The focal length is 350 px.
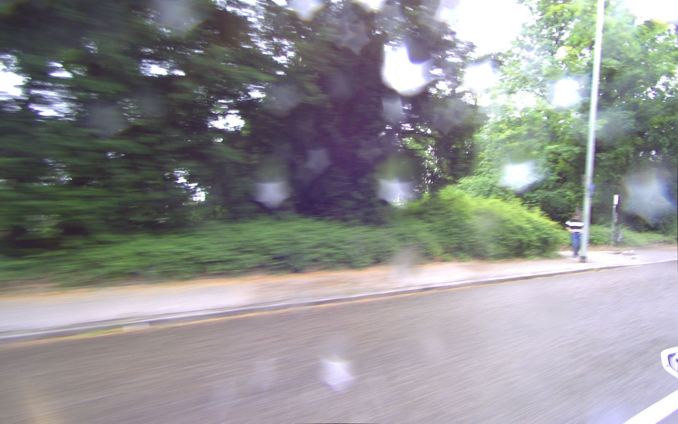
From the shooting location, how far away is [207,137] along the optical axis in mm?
7464

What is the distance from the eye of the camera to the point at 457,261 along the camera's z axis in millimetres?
10376

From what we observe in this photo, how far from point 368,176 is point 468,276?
3.78m

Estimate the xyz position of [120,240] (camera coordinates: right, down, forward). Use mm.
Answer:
(-4380, 491, 6877)

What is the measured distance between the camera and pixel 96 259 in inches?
257

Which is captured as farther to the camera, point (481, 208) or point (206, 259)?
point (481, 208)

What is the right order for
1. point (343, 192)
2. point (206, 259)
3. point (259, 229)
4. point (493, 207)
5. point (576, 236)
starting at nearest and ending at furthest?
1. point (206, 259)
2. point (259, 229)
3. point (343, 192)
4. point (493, 207)
5. point (576, 236)

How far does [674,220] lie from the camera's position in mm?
22071

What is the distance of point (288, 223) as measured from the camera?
888cm

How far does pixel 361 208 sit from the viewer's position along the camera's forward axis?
10.1m

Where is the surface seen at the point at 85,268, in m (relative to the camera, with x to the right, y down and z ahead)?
(-4.65, 0.94, 6.33)

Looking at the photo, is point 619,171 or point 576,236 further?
point 619,171

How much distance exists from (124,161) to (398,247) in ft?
22.8

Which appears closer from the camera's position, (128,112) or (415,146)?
(128,112)

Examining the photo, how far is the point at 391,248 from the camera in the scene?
9.76 m

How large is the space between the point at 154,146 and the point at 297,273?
12.6ft

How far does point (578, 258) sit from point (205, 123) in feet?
40.3

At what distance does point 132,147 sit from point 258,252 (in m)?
3.19

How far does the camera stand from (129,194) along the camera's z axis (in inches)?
265

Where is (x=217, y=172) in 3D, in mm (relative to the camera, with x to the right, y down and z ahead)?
(-2955, -961, 8290)

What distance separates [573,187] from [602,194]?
3658 millimetres

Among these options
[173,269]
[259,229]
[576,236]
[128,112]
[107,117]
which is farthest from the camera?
[576,236]

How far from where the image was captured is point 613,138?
2110 centimetres
